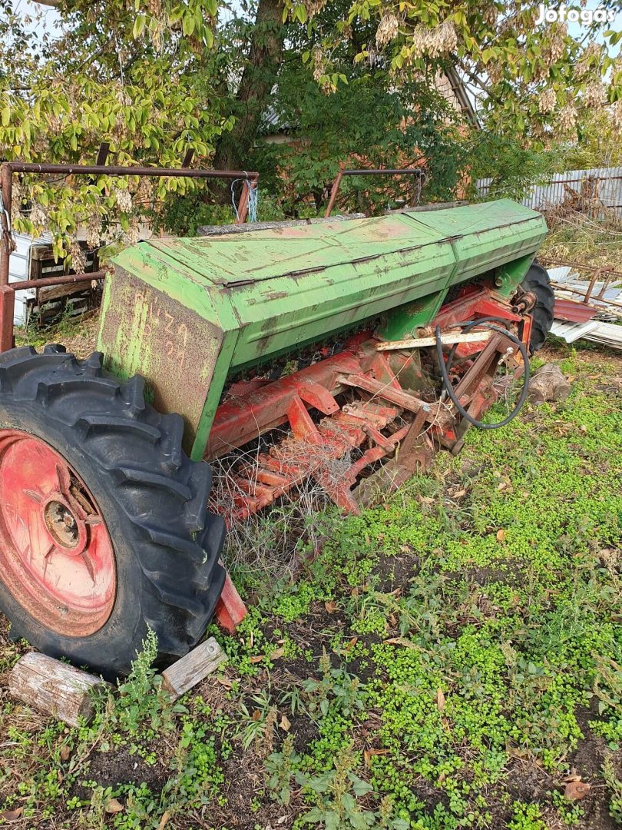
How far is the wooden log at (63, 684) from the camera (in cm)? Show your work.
Endpoints: (12, 669), (93, 705)
True size ≈ 32.3 cm
Size in the image = √((93 − 12)² + (705 − 669)²) = 89 px
Focal length ≈ 590 px
Distance = focal length × true size ÷ size in the image = 590 × 32.3 ÷ 89 = 214.1 cm
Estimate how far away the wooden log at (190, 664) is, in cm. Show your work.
Endpoints: (164, 689), (220, 646)
True size ≈ 26.4 cm
Size in the image = √((220 − 164)² + (689 − 646)²) = 71 px
Distance = focal length × true size ÷ size in the image = 590 × 26.4 ÷ 71 = 219.4 cm
